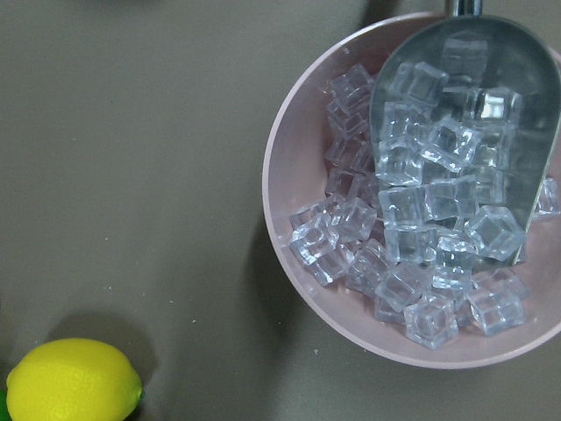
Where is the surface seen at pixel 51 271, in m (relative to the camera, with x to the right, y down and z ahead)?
(-0.188, 0.051, 0.331)

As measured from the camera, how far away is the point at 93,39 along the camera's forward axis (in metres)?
0.346

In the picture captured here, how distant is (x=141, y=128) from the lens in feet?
1.109

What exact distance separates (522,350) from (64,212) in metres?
0.339

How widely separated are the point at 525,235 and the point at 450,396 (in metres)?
0.150

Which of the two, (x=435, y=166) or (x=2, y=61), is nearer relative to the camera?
(x=435, y=166)

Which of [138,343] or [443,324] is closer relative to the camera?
[443,324]

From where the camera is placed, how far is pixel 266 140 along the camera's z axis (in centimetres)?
33.2

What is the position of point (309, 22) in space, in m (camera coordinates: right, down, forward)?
(0.024, -0.156, 0.339)

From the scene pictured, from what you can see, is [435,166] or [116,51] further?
[116,51]

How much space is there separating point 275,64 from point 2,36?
0.789 ft

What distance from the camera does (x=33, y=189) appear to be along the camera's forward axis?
1.108ft

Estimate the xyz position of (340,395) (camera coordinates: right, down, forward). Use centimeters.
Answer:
(4.5, 14.3, 31.2)

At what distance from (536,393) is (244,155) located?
29.1 centimetres

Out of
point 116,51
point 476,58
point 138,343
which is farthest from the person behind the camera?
point 116,51

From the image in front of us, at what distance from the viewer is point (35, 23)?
35.0 centimetres

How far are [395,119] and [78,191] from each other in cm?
25.7

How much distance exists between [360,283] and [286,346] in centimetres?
8.9

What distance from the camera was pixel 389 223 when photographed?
24.2 cm

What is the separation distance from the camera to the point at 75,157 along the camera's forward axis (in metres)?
0.338

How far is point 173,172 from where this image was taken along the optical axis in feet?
1.095

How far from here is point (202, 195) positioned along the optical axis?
0.331m

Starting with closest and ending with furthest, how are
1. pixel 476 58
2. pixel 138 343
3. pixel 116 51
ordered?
pixel 476 58 → pixel 138 343 → pixel 116 51
